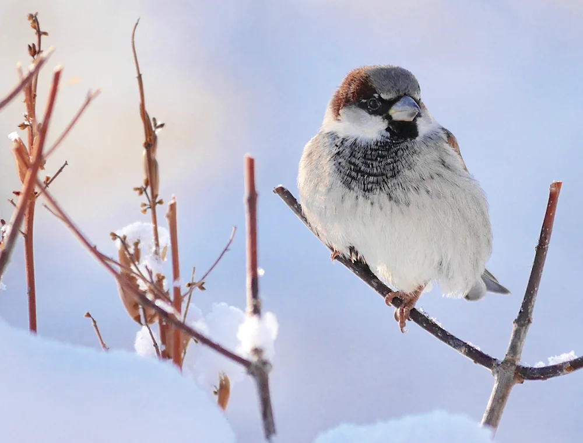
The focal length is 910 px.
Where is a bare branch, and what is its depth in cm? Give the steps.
Location: (522, 321)
Edges: (492, 426), (560, 183)
Size in pixels = √((560 − 492)² + (426 − 183)²) = 252 px
Actual size ≈ 9.6 cm
Distance = focal length × actual size / size in pixels = 910 × 9.6 / 252 = 34.7 cm
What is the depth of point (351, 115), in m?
0.482
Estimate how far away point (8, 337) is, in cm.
22.3
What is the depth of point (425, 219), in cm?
45.7
